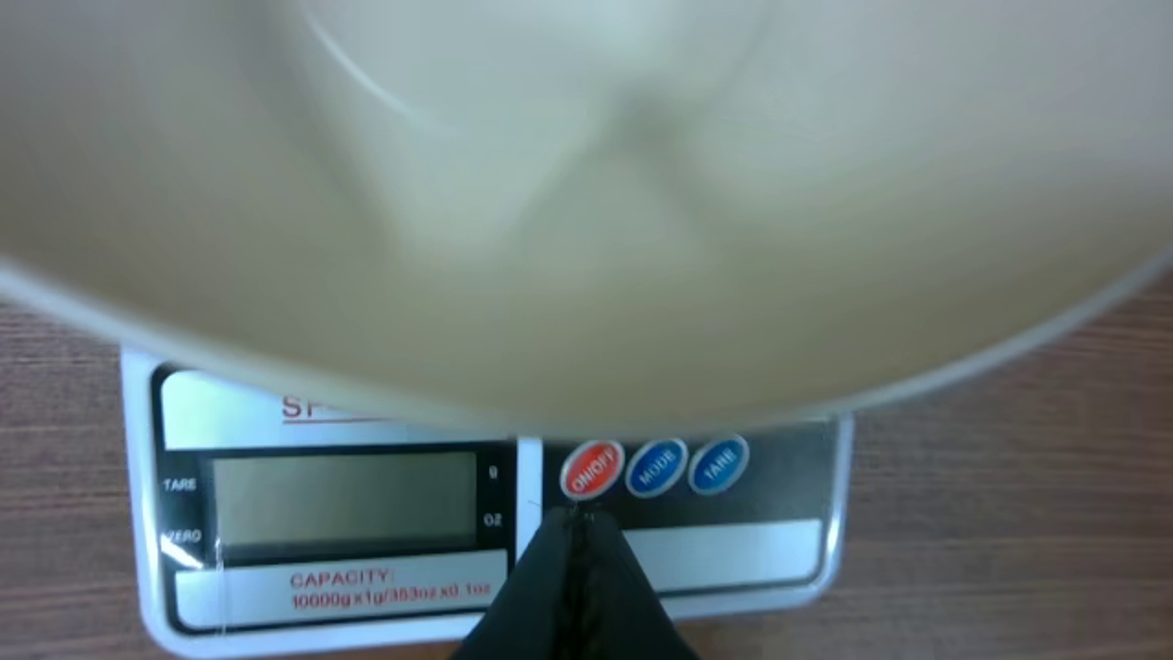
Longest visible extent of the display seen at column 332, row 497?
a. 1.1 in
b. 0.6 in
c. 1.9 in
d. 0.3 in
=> c
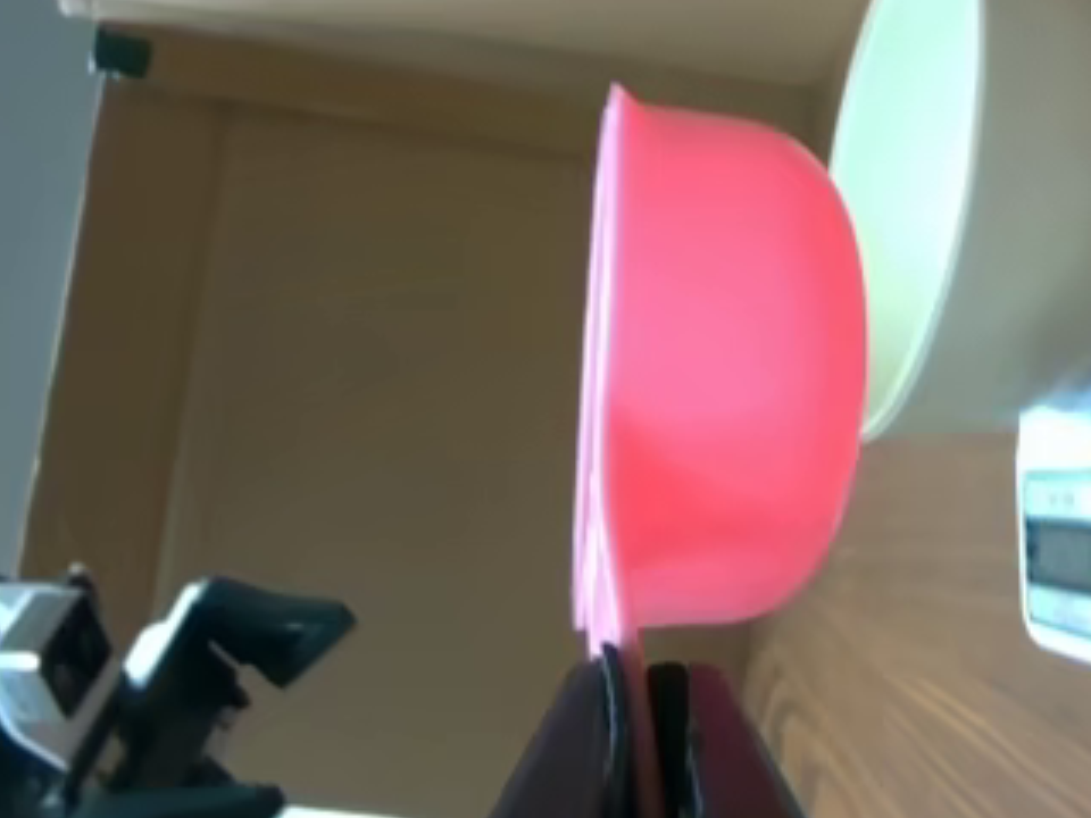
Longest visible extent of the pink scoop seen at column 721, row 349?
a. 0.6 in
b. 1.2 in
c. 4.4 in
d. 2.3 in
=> d
